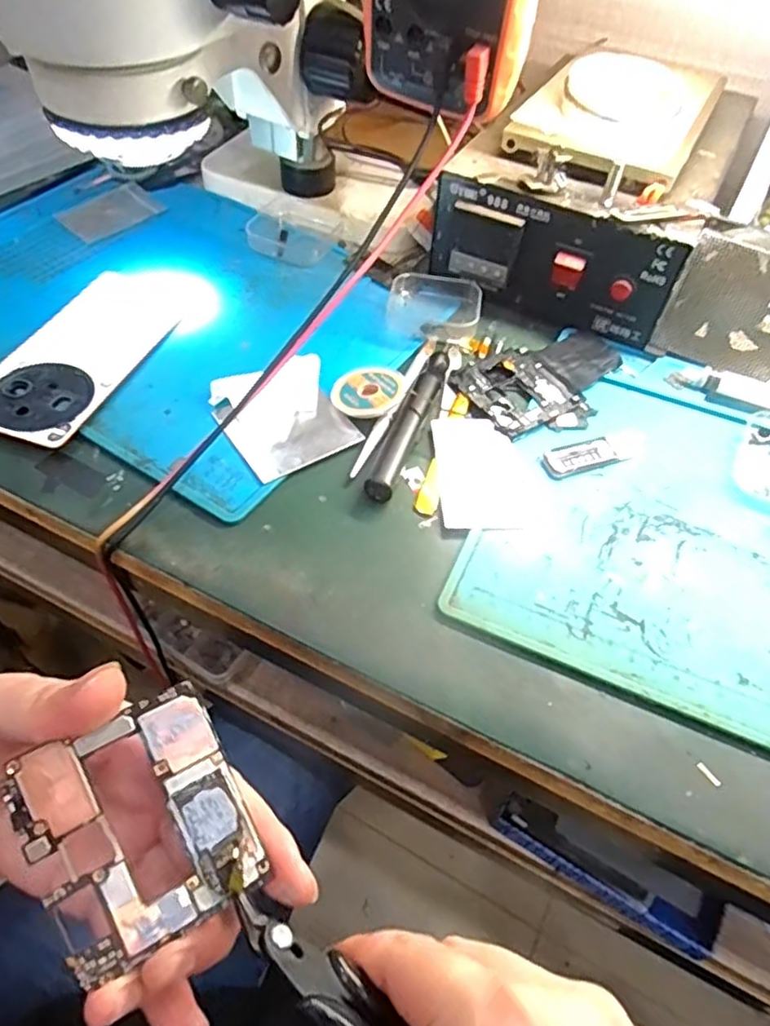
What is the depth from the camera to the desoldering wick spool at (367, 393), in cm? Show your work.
Edge pixels: (330, 393), (404, 393)
Actual size across the view ≈ 4.6 cm
Size in the image = 404 − 330 = 74 px
Focal length ≈ 650 px
Depth = focal length × actual size ÷ size in the image = 650 × 4.6 ÷ 74 = 40.4 cm
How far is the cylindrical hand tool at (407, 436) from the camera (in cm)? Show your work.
Edge pixels: (443, 349), (371, 501)
Actual size across the view ≈ 10.1 cm
Size in the image = √((443 − 371)² + (501 − 349)²) = 168 px
Depth = focal length × actual size ÷ size in the image = 650 × 10.1 ÷ 168 = 39.1 cm
